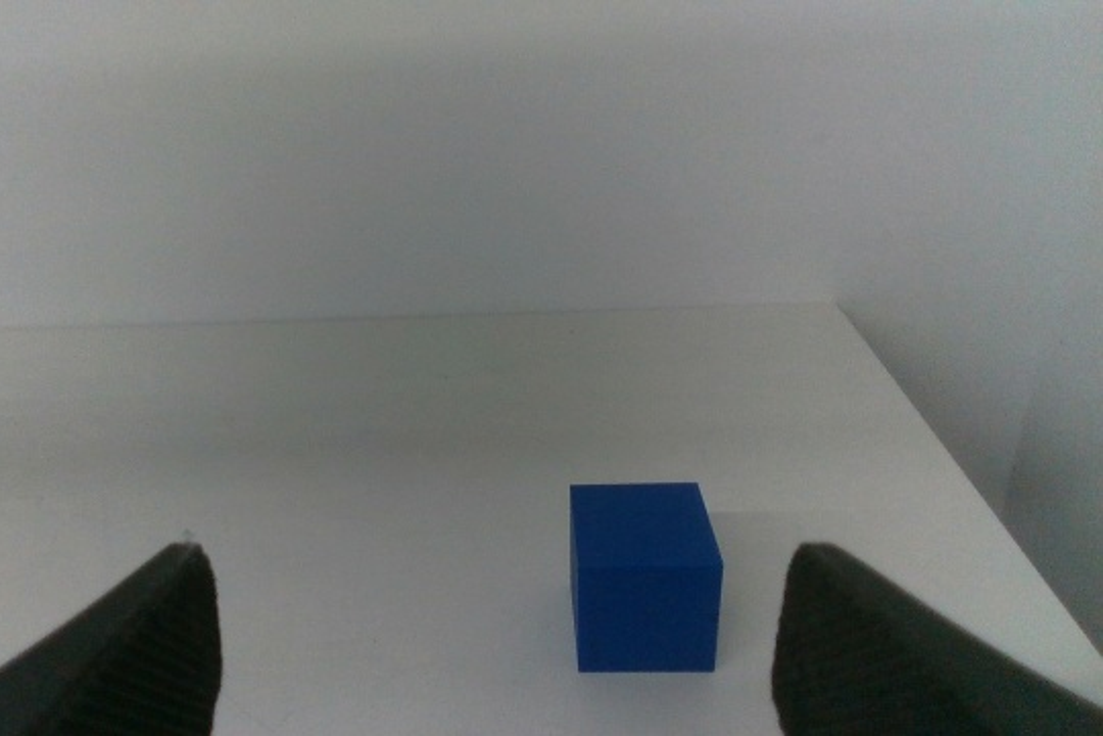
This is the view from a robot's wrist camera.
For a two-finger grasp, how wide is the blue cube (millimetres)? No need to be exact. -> Approx. 51 mm
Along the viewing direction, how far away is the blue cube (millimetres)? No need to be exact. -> Approx. 319 mm
